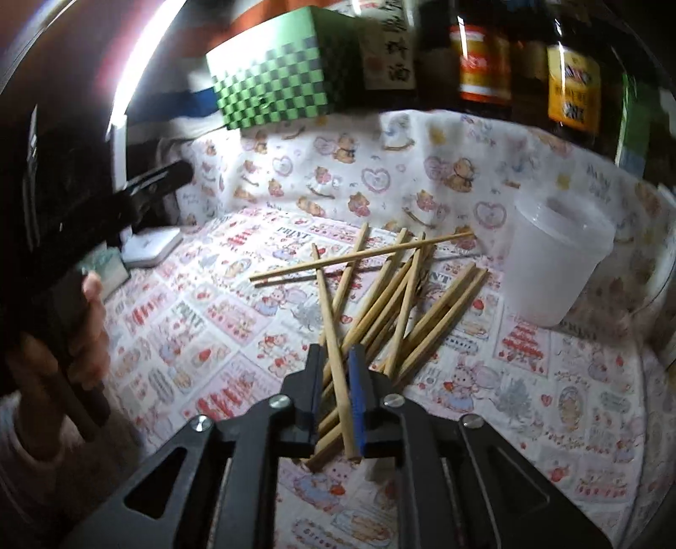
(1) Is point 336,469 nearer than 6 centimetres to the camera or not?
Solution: no
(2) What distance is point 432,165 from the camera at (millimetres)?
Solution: Its depth is about 226 millimetres.
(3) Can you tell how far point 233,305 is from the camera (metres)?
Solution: 0.237 metres from the camera.
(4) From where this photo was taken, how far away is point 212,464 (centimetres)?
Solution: It's 5.5 centimetres away.
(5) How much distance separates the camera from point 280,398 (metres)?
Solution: Point 280,398 sits about 0.078 metres away.
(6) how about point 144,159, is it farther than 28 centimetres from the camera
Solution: yes
